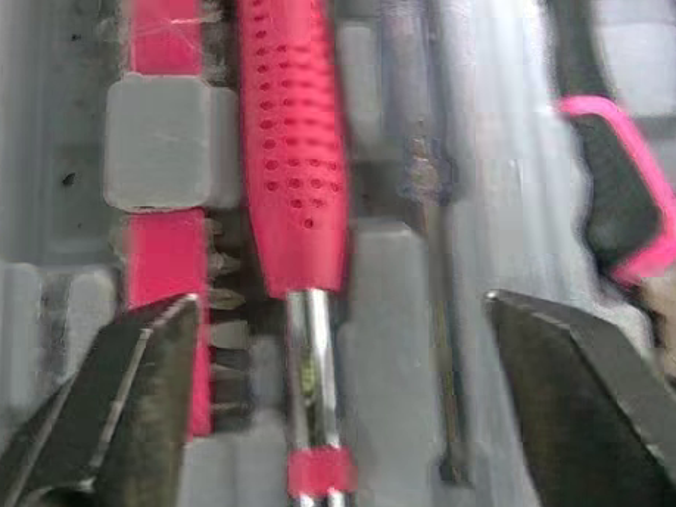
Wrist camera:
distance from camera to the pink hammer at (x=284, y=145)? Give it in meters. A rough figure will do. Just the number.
0.12
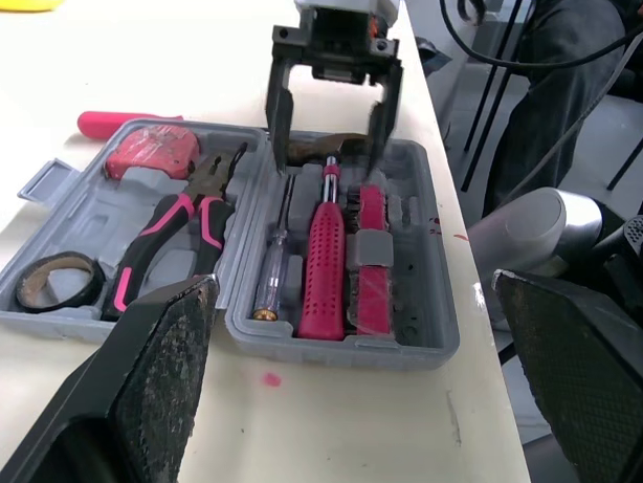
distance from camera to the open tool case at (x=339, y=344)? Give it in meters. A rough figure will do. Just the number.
0.20
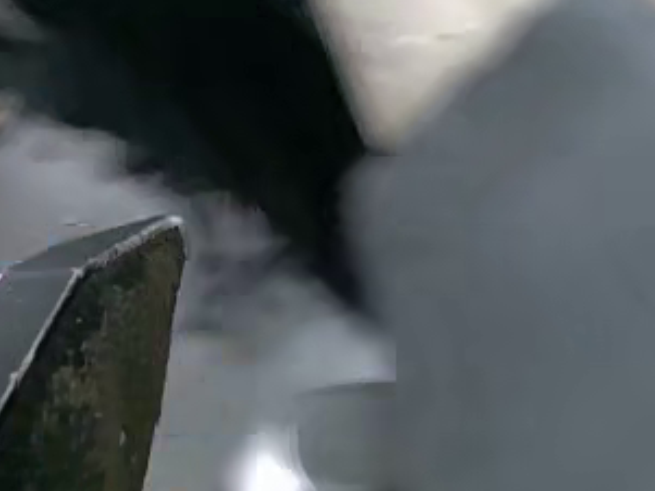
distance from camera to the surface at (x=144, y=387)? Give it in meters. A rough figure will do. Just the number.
0.09
